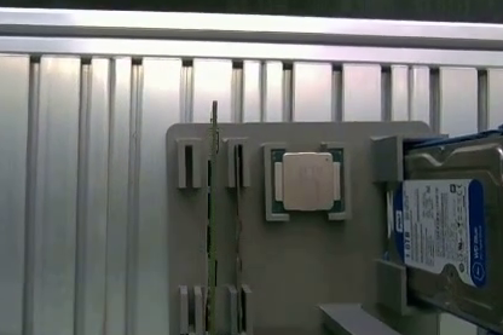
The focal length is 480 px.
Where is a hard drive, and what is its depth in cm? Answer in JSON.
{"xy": [483, 246], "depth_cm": 25.3}
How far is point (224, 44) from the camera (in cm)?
37.8
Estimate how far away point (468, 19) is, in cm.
128.8
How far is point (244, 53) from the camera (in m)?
0.38
